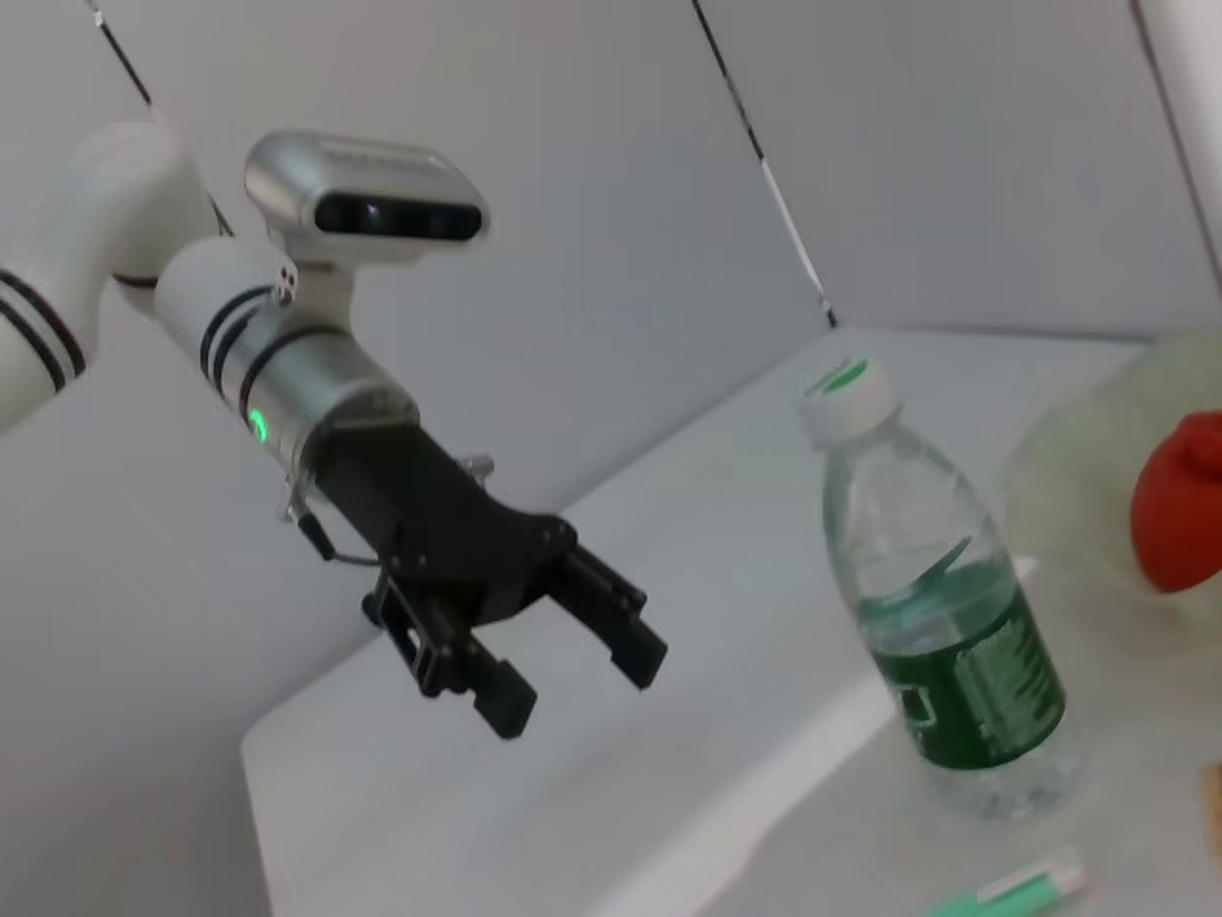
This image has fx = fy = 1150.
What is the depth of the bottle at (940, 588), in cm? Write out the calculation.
Actual size: about 5.7 cm
Edges: (860, 628), (1007, 556)
Apparent size = sqrt((1007 - 860)^2 + (628 - 556)^2) = 164 px
Distance from the camera = focal length * actual size / apparent size = 1150 * 5.7 / 164 = 40.0 cm
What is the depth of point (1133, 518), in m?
0.497
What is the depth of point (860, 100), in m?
0.816
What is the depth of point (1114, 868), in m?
0.393
